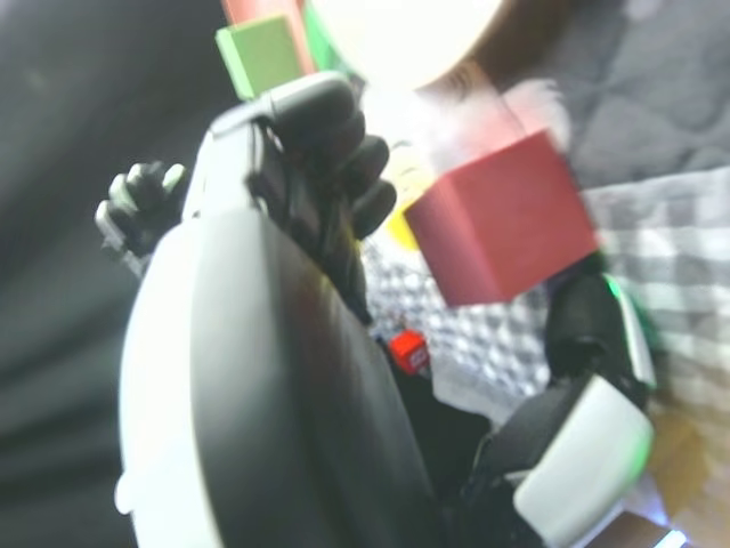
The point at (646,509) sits 143 millimeters from the camera.
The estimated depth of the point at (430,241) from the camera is 156 millimeters.
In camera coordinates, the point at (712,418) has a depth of 127 millimeters.
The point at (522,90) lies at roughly 138 millimeters from the camera.
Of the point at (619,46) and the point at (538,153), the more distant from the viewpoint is the point at (538,153).
